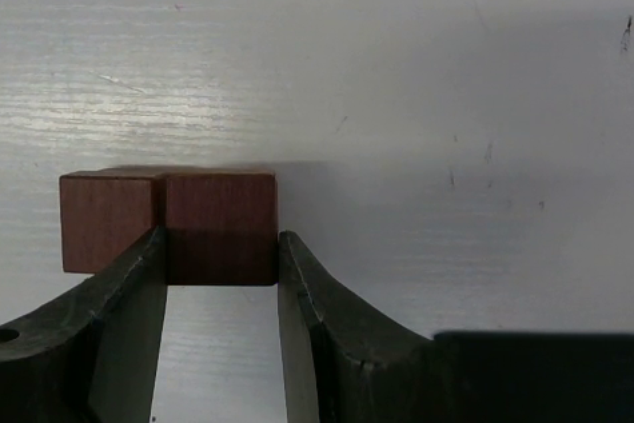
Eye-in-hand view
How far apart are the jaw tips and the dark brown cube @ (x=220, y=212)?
1.0 cm
